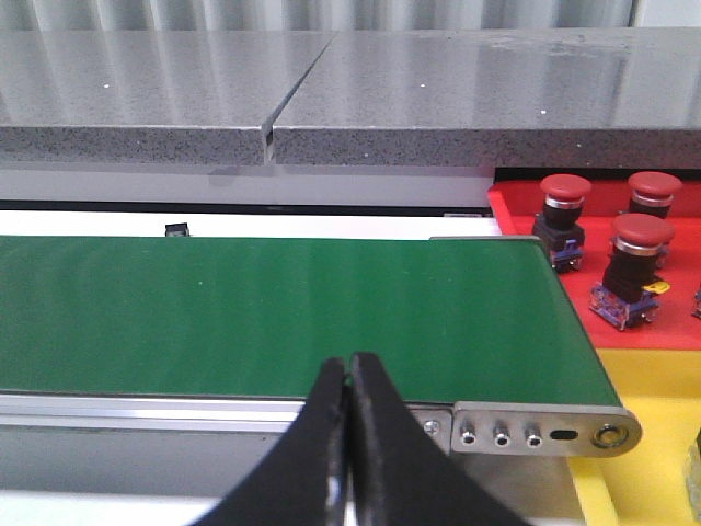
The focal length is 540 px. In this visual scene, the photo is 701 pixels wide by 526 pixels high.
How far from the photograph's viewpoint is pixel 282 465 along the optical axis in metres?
0.074

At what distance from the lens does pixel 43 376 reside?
0.265m

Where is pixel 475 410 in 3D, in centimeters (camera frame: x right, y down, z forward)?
(5.7, 7.0, 23.8)

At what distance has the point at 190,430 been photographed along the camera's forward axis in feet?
0.840

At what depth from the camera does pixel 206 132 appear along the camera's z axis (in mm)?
512

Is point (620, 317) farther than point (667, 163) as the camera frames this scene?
No

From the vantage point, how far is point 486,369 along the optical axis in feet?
0.857

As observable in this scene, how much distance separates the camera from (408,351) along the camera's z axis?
27.6cm

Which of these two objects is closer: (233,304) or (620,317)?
(233,304)

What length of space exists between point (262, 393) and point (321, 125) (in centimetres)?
31.7

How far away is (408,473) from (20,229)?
59.4 centimetres

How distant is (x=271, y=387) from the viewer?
256mm

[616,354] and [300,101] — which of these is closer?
[616,354]

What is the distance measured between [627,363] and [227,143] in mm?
381

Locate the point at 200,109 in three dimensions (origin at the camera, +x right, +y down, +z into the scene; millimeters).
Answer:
(-152, -147, 564)

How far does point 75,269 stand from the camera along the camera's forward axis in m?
0.351

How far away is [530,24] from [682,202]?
649mm
